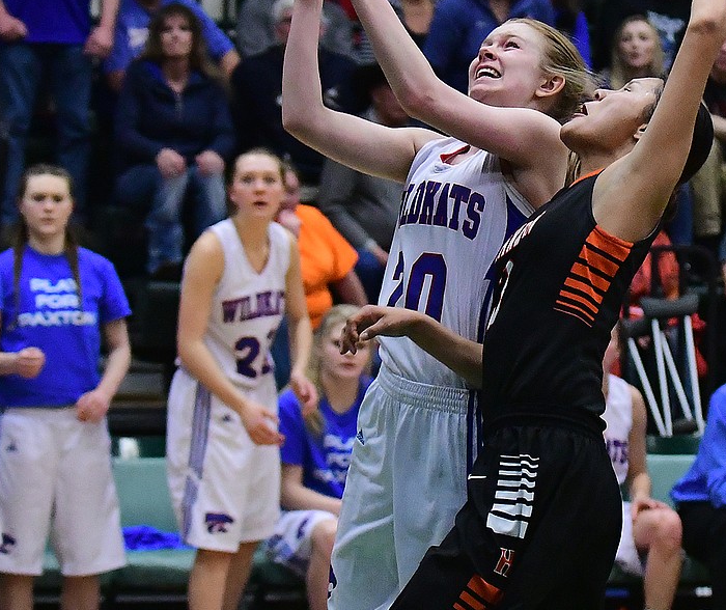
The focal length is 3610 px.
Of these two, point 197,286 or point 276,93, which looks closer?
point 197,286

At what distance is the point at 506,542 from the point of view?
675cm

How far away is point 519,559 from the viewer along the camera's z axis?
675 cm

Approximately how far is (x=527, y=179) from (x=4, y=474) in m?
5.20

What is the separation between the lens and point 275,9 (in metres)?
16.9

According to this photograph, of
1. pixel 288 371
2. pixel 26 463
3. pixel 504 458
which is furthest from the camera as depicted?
pixel 288 371

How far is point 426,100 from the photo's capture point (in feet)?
23.5

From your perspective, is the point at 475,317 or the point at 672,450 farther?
the point at 672,450

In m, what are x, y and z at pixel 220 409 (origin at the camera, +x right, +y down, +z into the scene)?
(-0.49, 0.36, 12.49)

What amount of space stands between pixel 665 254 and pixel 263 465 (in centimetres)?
376

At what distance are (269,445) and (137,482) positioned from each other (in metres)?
1.59

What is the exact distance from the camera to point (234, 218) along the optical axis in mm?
12820

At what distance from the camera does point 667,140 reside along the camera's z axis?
6750mm

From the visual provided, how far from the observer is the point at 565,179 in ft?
25.0

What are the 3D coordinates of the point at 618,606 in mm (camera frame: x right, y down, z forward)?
(990, 1167, 14012)

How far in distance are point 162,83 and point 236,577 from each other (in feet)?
11.7

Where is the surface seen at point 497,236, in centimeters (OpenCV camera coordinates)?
(28, -14, 750)

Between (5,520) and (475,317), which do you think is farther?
(5,520)

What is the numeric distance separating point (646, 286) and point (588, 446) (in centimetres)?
890

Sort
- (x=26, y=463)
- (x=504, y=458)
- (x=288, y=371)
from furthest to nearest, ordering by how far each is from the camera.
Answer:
(x=288, y=371) → (x=26, y=463) → (x=504, y=458)

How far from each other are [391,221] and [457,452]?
8323 millimetres

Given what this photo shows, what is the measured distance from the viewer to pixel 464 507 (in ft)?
22.9

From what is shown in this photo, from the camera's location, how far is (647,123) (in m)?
7.11
